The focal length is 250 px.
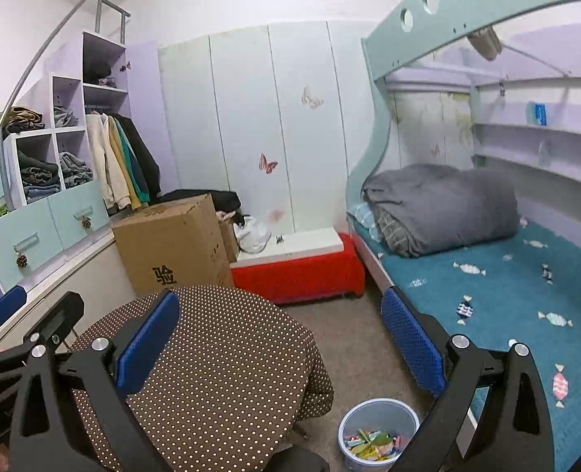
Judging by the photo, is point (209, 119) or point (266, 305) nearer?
point (266, 305)

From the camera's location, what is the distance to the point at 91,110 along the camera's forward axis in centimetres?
101.8

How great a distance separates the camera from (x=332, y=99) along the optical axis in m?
1.430

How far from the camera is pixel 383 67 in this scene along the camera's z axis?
3.742ft

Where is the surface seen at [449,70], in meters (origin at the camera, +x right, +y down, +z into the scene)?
(0.912, -0.907, 0.981)

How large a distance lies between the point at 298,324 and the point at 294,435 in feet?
2.016

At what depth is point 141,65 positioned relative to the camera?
3.900 feet

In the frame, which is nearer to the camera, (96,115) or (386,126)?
(96,115)

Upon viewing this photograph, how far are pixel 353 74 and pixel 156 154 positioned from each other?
4.602 feet

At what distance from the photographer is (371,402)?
650 millimetres

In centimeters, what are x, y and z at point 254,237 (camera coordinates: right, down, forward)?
(-21.6, 1.1, 152.2)

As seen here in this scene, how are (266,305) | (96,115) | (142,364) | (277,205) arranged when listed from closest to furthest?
1. (142,364)
2. (266,305)
3. (96,115)
4. (277,205)

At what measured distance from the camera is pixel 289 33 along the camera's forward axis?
1247mm

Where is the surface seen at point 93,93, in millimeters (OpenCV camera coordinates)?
(-1143, -804, 948)

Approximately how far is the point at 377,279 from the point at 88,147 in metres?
1.644

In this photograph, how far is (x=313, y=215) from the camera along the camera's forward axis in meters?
1.724

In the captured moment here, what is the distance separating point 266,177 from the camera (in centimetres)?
161.7

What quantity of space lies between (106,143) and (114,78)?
68.1 cm

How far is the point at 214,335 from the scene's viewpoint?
0.467 m

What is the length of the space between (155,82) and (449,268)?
1996 mm

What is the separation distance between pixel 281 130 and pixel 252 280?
0.951 metres

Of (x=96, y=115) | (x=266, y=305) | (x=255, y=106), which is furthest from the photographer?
(x=255, y=106)
